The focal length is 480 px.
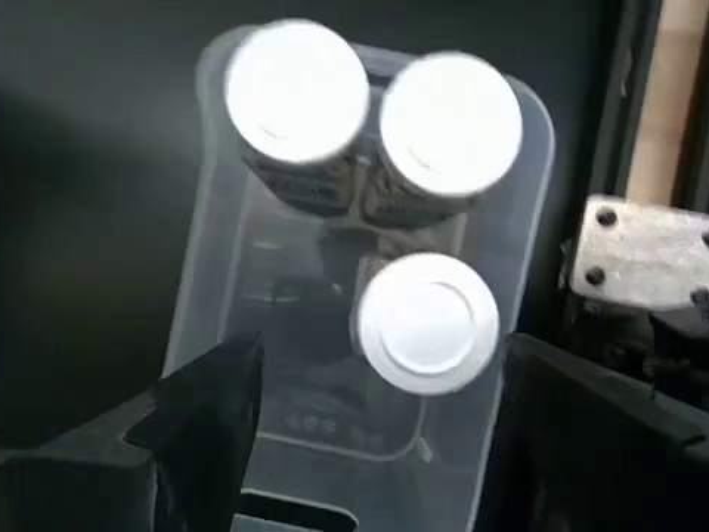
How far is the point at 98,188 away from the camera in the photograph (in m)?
0.259

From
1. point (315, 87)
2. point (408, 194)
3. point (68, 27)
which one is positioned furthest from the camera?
point (68, 27)

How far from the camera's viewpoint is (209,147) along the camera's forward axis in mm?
260

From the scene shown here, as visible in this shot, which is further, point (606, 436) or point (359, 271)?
point (359, 271)

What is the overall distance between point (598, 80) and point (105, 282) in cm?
29.2

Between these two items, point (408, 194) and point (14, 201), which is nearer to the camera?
point (408, 194)

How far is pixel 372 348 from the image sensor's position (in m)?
0.149

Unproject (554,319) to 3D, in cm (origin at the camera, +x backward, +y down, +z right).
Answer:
(-25.7, 2.9, 10.7)

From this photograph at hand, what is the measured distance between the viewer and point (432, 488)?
0.704 feet

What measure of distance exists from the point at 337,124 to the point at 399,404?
0.551ft

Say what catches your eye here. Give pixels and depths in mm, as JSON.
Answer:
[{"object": "jars", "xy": [429, 321], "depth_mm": 148}]

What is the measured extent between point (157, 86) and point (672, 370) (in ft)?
0.879

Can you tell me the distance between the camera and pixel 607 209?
0.245m

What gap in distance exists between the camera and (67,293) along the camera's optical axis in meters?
0.260

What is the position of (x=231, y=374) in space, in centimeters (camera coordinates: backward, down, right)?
(-8.3, 1.9, -2.2)

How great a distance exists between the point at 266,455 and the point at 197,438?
19.7 centimetres

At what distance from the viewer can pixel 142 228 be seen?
0.854ft

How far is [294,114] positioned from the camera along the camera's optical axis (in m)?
0.150
